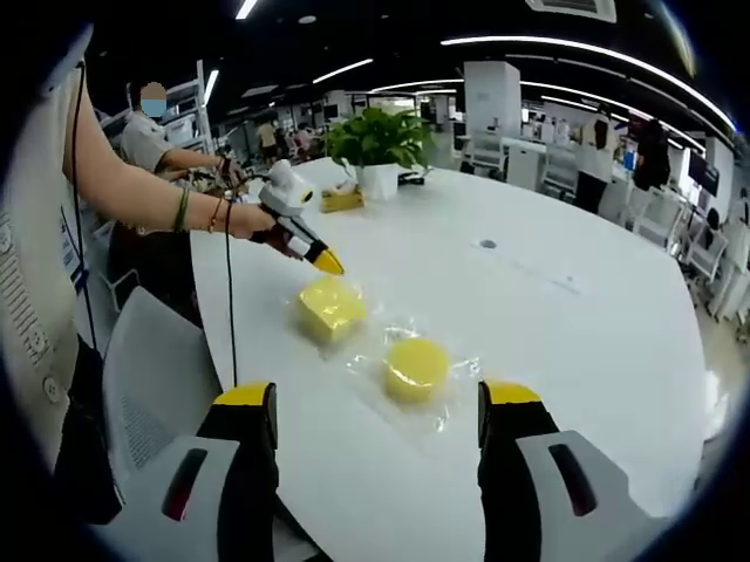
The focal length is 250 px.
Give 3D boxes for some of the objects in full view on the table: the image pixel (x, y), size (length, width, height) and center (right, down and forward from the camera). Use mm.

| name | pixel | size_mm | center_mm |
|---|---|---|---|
| yellow round sponge | [416, 369] | [71, 66, 39] | [52, 113, 282] |
| yellow square sponge | [329, 309] | [106, 86, 41] | [-69, 52, 379] |

